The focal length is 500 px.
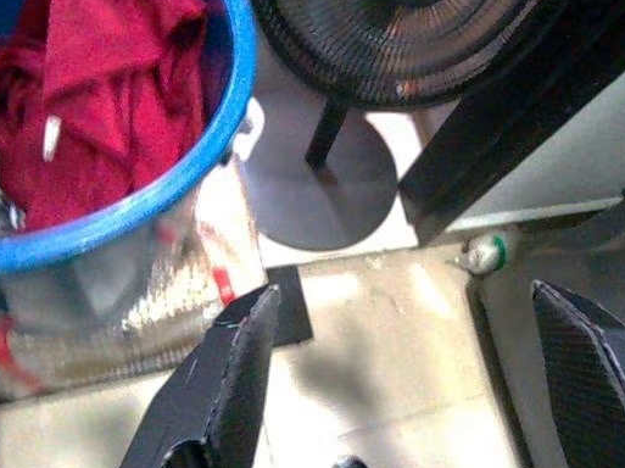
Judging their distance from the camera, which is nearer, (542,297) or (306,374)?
(542,297)

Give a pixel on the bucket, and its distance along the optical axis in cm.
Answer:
[221, 118], 30.2 cm

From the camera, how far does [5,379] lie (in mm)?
567

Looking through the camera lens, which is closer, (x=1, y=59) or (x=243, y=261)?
(x=1, y=59)

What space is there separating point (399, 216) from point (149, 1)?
2.158ft

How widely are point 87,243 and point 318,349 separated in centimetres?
63.1

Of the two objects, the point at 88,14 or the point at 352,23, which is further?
the point at 352,23

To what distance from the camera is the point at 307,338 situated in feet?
2.712

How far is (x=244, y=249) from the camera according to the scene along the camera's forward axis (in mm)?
595

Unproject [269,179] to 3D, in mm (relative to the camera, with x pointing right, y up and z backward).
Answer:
(-74, 94, -886)

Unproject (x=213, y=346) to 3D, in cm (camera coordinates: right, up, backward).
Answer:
(-1.7, -1.9, -8.5)

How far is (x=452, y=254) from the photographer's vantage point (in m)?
0.999

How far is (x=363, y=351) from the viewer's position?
0.860 metres

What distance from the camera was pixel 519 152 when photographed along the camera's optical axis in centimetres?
66.3

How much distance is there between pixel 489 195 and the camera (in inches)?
31.04

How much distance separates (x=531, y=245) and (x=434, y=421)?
399mm

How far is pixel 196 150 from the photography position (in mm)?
290

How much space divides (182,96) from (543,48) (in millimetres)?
432
